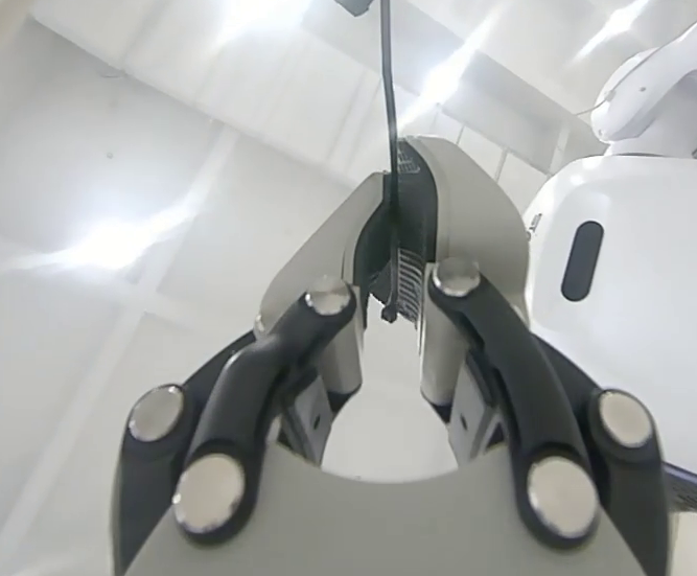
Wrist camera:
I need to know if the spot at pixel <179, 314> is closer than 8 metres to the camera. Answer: Yes.
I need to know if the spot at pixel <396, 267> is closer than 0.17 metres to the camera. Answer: Yes.
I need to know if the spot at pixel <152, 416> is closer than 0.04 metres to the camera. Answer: No.
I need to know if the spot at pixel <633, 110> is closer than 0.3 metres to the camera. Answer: No.
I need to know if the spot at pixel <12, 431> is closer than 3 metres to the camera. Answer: No.
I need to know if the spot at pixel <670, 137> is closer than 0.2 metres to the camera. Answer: No.
